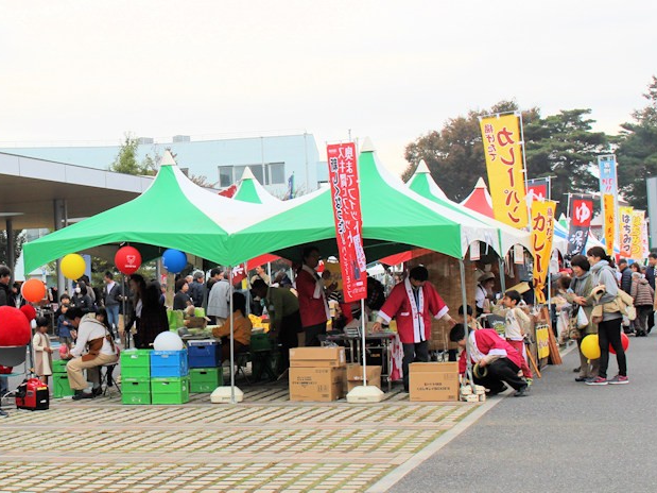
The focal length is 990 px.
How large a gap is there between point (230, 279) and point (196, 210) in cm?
114

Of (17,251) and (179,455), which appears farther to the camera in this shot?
(17,251)

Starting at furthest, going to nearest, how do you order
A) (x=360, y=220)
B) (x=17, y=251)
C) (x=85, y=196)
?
(x=17, y=251)
(x=85, y=196)
(x=360, y=220)

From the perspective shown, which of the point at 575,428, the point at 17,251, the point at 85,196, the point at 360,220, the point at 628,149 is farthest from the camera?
the point at 628,149

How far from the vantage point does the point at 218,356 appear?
45.8ft

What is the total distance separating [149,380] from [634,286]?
1196 centimetres

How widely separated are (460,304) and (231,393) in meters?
4.69

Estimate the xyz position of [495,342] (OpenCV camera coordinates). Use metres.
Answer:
(2.08, 1.20, 12.39)

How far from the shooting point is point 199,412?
11.9 metres

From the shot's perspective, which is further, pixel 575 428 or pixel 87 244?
pixel 87 244

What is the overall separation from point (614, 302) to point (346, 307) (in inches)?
215

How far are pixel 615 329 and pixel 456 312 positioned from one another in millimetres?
3155

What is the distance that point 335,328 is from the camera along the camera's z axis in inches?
665

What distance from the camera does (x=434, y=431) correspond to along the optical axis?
31.4ft

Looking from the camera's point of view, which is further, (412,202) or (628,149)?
(628,149)

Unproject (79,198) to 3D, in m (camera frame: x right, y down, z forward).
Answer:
(-7.31, -1.42, 28.89)

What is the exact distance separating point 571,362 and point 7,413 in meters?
9.58

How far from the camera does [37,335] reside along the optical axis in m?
13.4

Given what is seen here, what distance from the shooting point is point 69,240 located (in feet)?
44.1

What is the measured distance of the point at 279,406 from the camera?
12217 millimetres

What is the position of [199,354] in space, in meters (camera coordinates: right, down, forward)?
(-1.83, 1.52, 13.97)

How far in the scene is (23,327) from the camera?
511 inches

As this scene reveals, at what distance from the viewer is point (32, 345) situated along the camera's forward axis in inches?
524
